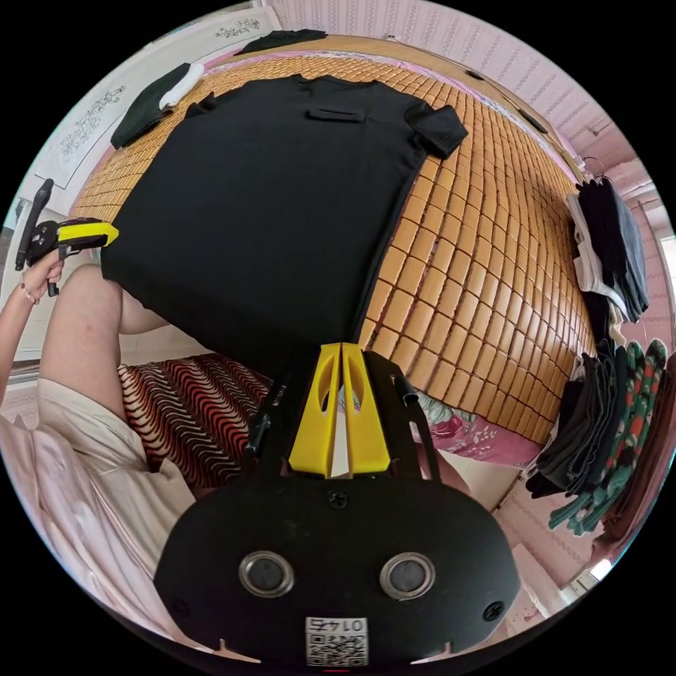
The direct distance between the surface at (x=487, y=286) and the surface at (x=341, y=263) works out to 5.9 in.
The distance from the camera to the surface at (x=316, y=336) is 6.3 in.
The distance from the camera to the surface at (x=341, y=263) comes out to 6.1 in.
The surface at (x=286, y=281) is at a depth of 6.1 in.
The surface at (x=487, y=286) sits 6.4 in from the camera.
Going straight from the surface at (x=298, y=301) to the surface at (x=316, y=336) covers 1.3 in.
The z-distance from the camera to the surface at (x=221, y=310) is 6.4 in.
